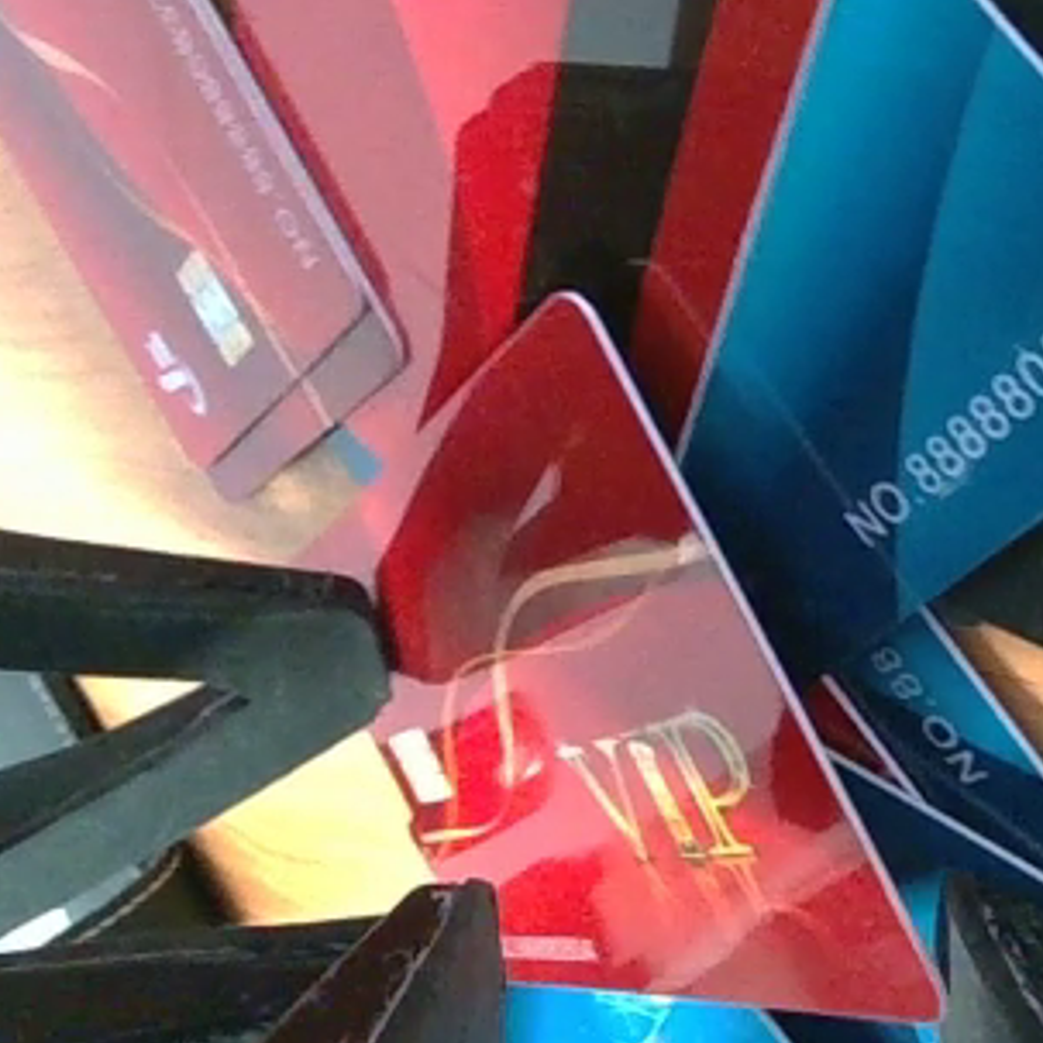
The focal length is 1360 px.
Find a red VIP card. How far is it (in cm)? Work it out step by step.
Location: (593, 734)
Edge pixels: (427, 426), (725, 1000)
Apparent span = √((725 - 427)² + (1000 - 426)²) = 647 px
Real span ≈ 5.6 cm
Depth = focal length · real span / apparent span = 1360 · 5.6 / 647 = 11.8 cm
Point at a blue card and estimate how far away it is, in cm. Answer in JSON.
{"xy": [975, 314], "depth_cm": 7.2}
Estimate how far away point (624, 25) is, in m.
0.082
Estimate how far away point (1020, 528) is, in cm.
7.6
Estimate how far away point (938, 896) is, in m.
0.096
